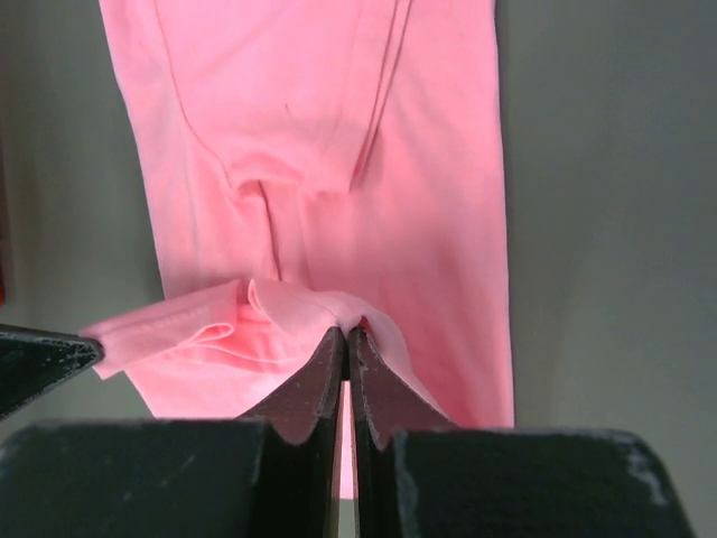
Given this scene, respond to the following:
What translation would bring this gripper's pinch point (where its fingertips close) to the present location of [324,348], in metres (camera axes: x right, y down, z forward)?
(-0.005, 0.000, -0.033)

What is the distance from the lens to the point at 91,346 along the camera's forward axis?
240 mm

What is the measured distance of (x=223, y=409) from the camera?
266mm

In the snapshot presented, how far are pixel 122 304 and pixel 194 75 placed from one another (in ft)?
0.575

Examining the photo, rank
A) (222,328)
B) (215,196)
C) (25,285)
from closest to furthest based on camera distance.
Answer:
1. (222,328)
2. (215,196)
3. (25,285)

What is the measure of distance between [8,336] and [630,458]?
0.272 m

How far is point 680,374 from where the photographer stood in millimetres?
200

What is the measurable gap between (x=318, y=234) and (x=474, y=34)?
0.405 ft

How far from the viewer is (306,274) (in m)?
0.252

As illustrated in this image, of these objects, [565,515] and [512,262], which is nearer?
[565,515]

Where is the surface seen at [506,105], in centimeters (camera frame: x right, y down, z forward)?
(6.8, -7.7, 20.1)

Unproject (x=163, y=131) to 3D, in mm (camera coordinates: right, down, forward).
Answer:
(-120, -86, 267)

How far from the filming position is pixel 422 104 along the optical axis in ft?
0.690

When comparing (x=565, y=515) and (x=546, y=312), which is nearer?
(x=565, y=515)

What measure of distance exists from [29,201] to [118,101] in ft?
0.410

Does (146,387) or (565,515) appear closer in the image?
(565,515)

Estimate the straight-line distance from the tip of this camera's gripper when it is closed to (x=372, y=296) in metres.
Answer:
0.093

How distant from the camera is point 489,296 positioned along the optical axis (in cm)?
21.9

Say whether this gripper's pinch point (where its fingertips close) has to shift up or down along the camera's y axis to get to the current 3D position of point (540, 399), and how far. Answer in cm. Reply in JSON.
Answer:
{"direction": "down", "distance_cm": 4.5}

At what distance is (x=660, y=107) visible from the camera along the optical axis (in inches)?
7.11

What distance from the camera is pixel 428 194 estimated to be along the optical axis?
8.59 inches

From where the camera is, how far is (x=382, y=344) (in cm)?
16.3

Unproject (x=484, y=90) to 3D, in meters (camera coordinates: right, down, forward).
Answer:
(0.058, -0.084, 0.200)

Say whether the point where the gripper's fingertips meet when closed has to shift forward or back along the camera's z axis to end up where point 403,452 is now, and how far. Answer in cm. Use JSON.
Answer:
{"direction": "back", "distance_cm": 11.6}

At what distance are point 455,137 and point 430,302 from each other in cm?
8.3

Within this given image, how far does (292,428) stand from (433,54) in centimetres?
19.1

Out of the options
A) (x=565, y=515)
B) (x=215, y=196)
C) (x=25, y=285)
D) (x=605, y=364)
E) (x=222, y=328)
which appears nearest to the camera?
(x=565, y=515)
